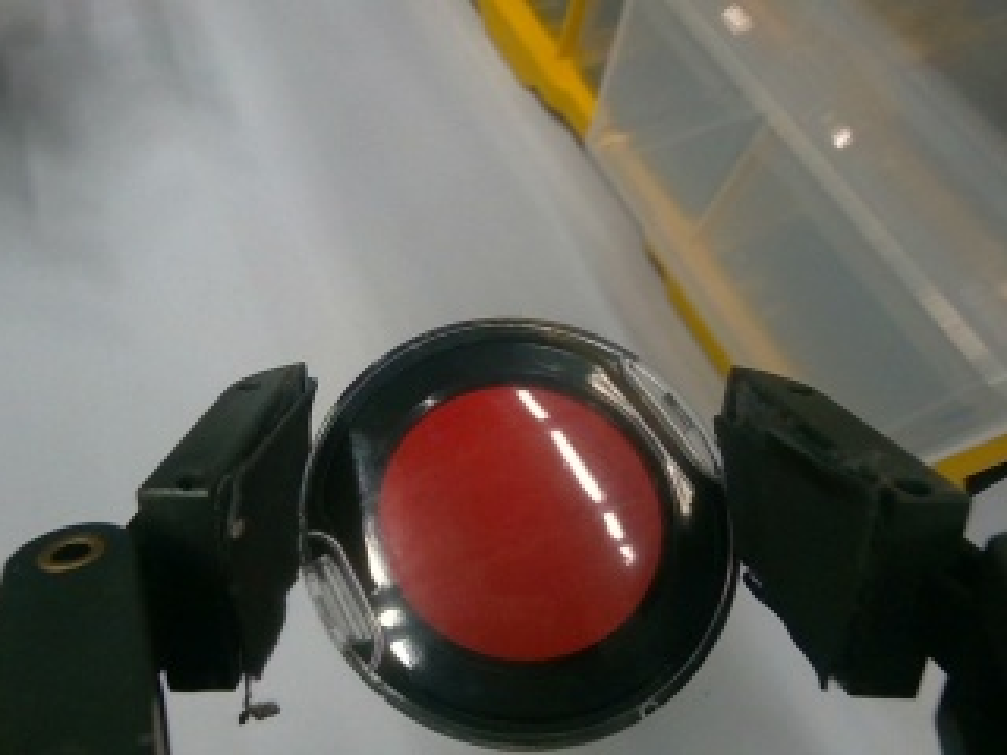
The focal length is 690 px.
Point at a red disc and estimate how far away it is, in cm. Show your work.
Pixel: (517, 508)
Edge pixels: (379, 523), (659, 523)
Span in pixels = 659 − 379 = 280 px
Physical span ≈ 3.3 cm
Depth = focal length × physical span ÷ span in pixels = 690 × 3.3 ÷ 280 = 8.1 cm
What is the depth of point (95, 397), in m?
0.274
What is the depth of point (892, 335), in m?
0.215
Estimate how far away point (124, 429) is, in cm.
26.9
